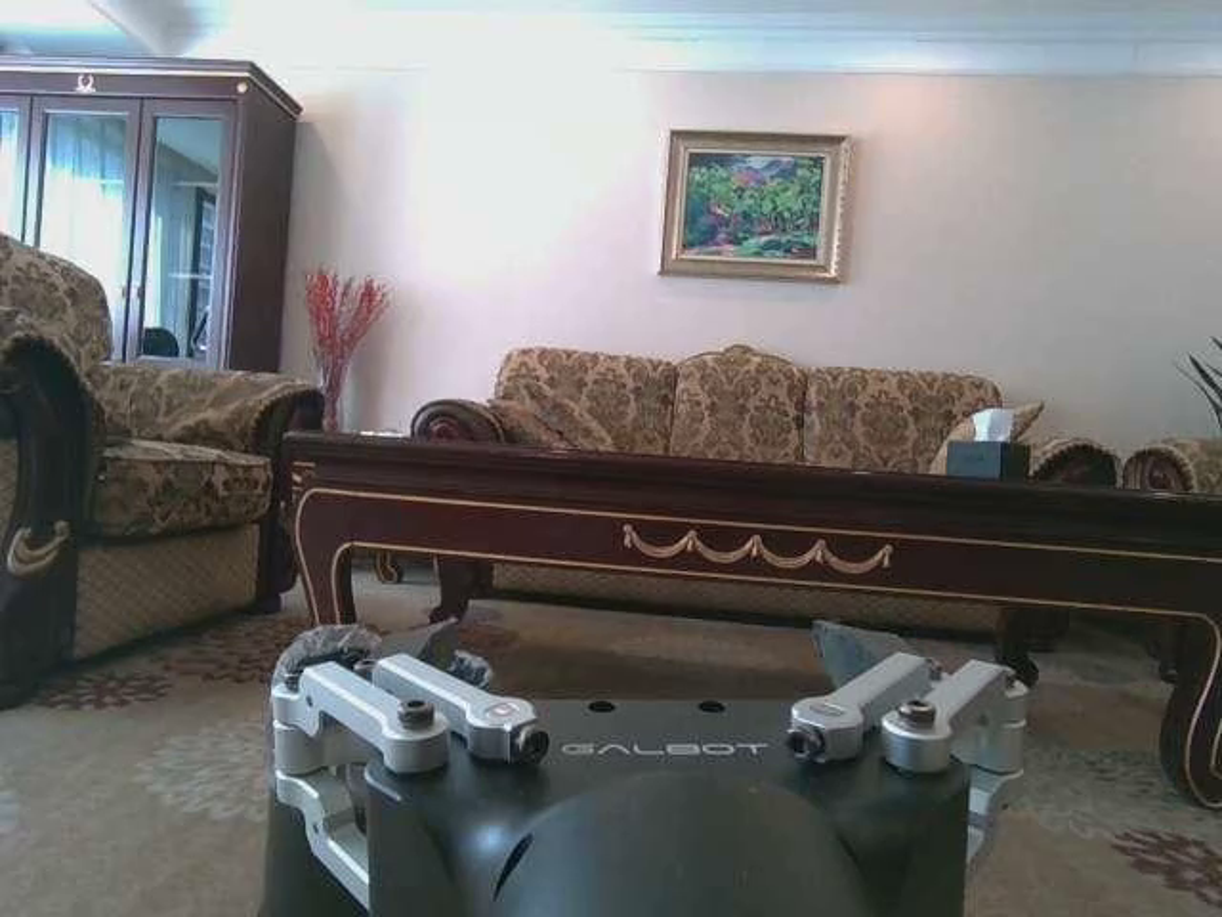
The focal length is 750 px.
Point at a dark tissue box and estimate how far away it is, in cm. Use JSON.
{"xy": [969, 459], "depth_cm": 157.5}
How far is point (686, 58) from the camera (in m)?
3.352
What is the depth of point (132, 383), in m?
2.063
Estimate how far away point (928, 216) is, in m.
3.225
